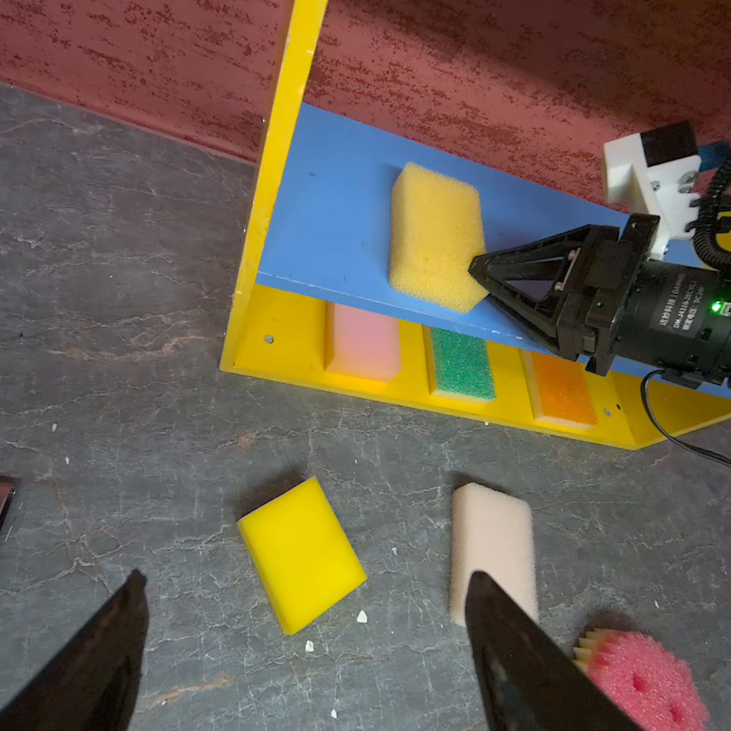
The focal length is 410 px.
Question: Would a robot that believes the small yellow sponge at (x=439, y=239) is further left than the yellow base tier at (x=281, y=343) in this view be mistaken? Answer in JSON.
Answer: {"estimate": "yes"}

Question: Were the wrist camera rolled upside down about its lens axis, would the small yellow sponge at (x=439, y=239) show up to the right or left of the yellow base tier at (x=281, y=343)? Answer in JSON.
Answer: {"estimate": "left"}

Question: Suppose you list the objects from nearest to farthest relative to the camera. Is the small yellow sponge at (x=439, y=239) listed later than the green sponge at (x=455, y=354)? Answer in JSON.
Answer: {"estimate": "no"}

